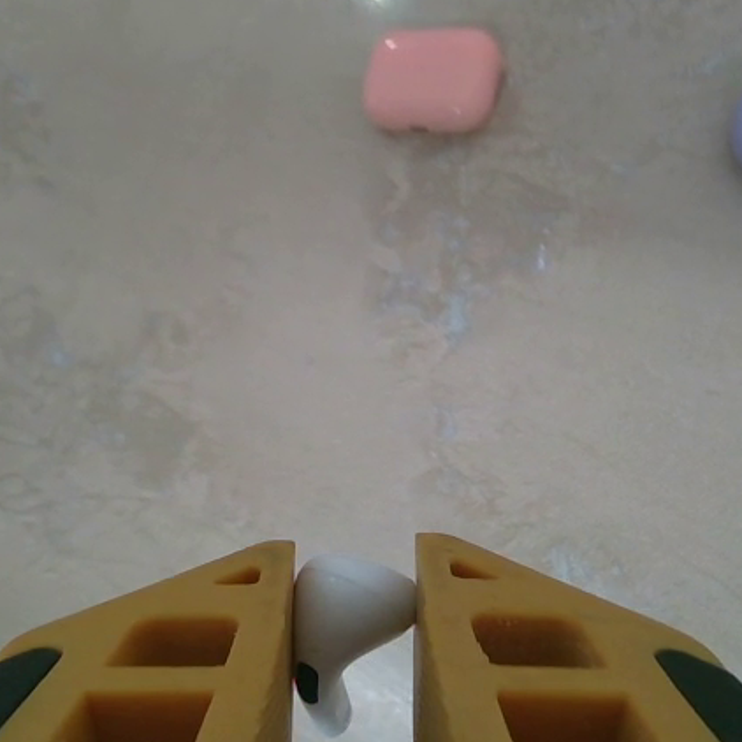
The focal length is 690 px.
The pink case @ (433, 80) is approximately 5.8 cm in width.
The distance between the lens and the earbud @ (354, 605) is 8.8 cm.
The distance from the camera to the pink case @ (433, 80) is 29.4 cm.
